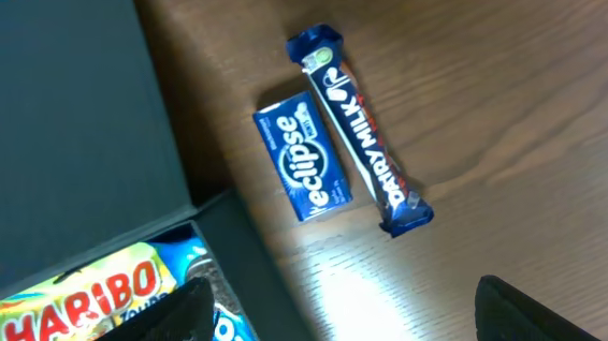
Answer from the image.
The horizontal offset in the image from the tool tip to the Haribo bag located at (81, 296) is 17.6 cm left.
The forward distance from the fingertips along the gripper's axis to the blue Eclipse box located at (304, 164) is 13.4 cm.
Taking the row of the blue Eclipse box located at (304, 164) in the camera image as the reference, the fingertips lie below it.
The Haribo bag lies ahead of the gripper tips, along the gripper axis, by 10.6 cm.
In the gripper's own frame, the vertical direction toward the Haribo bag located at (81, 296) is down.
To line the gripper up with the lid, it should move 14.7 cm left and 2.9 cm up.
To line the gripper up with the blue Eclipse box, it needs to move 2.4 cm left.
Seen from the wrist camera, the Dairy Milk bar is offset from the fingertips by 1.3 cm right.
